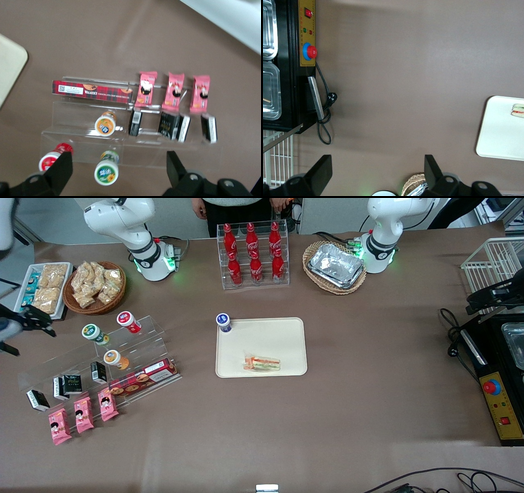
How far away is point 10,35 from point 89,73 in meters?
0.305

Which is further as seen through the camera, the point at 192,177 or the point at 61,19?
the point at 61,19

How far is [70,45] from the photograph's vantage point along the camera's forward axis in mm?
575

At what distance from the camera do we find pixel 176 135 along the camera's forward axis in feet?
1.545

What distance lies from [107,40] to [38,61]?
0.258 meters

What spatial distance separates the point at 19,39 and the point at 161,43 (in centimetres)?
50.7

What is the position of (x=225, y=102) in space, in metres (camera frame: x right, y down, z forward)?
(0.359, 0.017, 0.605)

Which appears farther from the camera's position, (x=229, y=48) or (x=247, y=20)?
(x=229, y=48)

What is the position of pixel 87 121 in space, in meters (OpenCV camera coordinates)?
(-0.155, 0.083, 0.578)

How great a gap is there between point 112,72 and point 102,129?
9.36 inches

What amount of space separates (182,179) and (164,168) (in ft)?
1.890

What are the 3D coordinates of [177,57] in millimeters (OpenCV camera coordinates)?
(171, -148, 588)

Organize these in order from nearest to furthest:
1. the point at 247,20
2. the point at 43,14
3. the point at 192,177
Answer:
the point at 192,177
the point at 247,20
the point at 43,14

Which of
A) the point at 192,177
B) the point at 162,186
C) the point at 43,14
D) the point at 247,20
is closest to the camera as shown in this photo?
the point at 192,177

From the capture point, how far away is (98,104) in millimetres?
570

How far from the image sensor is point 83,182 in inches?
24.06

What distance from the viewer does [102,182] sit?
1.224ft

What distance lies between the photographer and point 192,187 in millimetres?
87

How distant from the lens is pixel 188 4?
565 mm

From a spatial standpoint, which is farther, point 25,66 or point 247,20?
point 25,66

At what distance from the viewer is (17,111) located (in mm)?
585

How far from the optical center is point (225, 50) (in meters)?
0.592

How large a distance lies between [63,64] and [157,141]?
44.6 cm
